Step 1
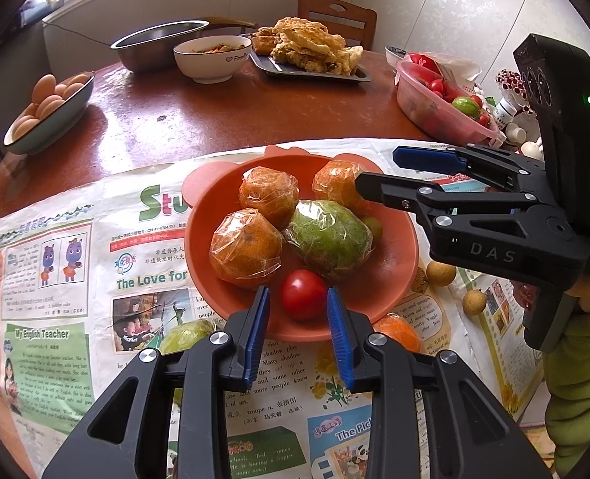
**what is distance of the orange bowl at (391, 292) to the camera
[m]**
Depth: 0.145 meters.

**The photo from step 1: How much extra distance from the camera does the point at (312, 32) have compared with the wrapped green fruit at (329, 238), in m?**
0.152 meters behind.

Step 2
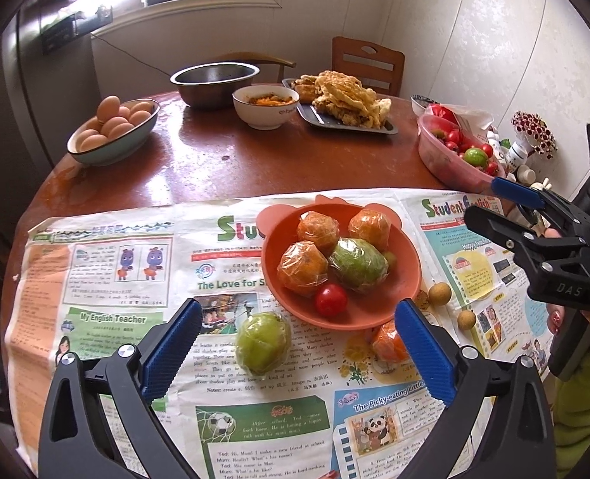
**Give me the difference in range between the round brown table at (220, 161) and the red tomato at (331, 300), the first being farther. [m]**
0.130 meters, approximately.

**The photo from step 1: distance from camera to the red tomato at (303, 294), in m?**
Looks like 0.126 meters.

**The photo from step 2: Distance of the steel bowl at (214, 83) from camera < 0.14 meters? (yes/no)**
No.

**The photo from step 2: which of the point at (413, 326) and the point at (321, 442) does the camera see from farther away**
The more distant is the point at (321, 442).

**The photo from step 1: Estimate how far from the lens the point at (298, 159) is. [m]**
I'd say 0.182 meters.

